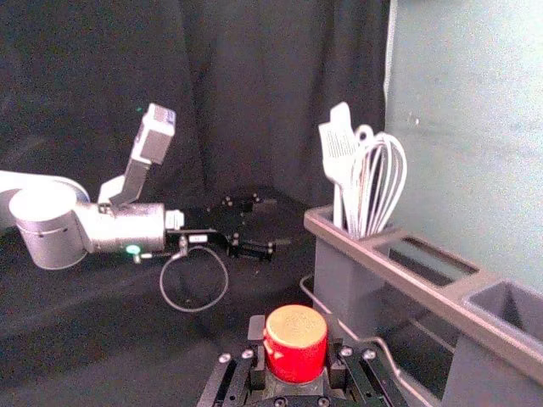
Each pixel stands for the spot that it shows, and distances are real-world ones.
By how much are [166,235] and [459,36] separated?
2.350 feet

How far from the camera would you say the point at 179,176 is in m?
0.806

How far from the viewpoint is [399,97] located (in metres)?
0.849

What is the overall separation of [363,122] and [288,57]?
255 millimetres

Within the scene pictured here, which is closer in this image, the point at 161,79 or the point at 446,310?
the point at 446,310

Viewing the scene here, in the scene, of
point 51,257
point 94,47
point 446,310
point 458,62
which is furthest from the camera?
point 458,62

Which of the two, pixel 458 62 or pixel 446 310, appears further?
pixel 458 62

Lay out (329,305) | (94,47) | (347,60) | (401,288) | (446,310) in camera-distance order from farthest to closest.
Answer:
(347,60) → (94,47) → (329,305) → (401,288) → (446,310)

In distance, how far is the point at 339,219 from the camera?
12.34 inches

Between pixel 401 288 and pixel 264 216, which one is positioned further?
pixel 264 216

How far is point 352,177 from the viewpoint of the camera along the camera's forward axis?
0.282 metres

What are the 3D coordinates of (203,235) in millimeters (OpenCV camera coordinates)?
(-80, 37, 393)

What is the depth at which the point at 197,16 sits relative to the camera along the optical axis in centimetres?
70.3

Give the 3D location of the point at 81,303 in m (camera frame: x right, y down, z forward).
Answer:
(-0.251, 0.132, 0.438)

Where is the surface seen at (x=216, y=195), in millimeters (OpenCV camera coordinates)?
(-138, -22, 852)

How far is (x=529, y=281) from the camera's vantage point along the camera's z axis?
682 mm

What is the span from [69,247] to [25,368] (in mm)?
131

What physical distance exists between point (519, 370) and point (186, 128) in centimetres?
72.4

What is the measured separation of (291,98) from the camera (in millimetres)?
834

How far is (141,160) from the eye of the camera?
315 millimetres

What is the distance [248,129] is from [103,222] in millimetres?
542

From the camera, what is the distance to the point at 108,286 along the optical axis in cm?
47.4

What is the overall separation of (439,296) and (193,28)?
716 mm
